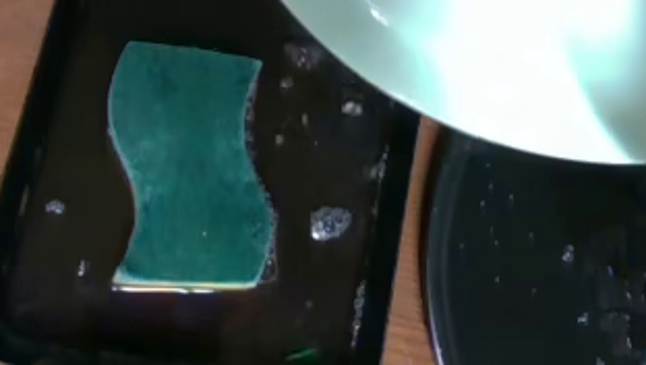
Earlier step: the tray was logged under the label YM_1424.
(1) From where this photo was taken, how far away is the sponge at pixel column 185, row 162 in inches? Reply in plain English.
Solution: Looks like 12.9 inches.
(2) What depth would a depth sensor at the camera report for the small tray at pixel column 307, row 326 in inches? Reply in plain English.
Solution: The small tray at pixel column 307, row 326 sits about 14.0 inches away.
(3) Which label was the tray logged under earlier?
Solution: The tray was logged under the label YM_1424.
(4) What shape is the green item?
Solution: A wavy, S-curved rectangle
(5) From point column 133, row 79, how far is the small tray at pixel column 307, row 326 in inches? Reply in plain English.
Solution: 6.0 inches
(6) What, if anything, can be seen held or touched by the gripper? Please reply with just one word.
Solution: Unclear
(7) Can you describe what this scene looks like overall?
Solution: A green scouring sponge lies in a dark tray that is wet with water and bits of foam. Next to it is another dark, wet container, and a pale, shiny curved object reaches in from the top right. Some brown, wood-like surface shows between and around them.
